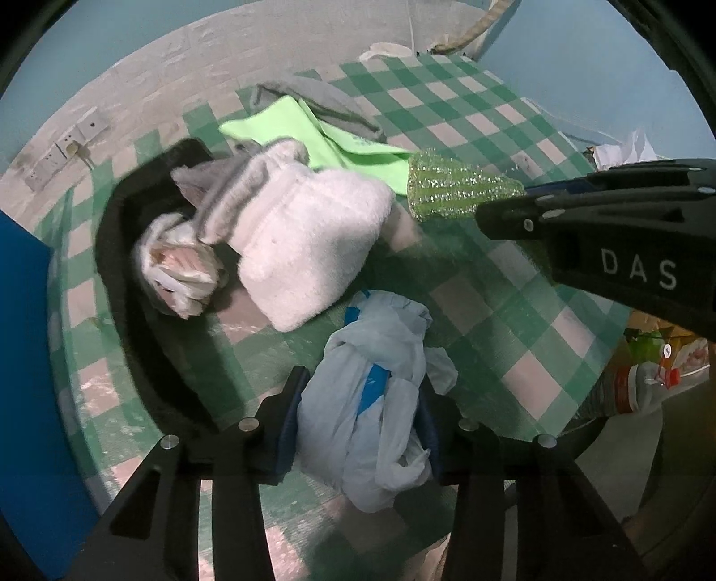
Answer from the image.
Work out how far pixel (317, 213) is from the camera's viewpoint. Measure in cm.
12.2
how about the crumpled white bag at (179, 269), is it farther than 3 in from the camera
Yep.
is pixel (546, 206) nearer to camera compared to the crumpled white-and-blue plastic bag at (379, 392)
Yep.
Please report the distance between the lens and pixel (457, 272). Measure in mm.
176
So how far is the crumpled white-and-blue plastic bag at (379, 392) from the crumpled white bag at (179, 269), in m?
0.111
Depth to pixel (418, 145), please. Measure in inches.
8.7
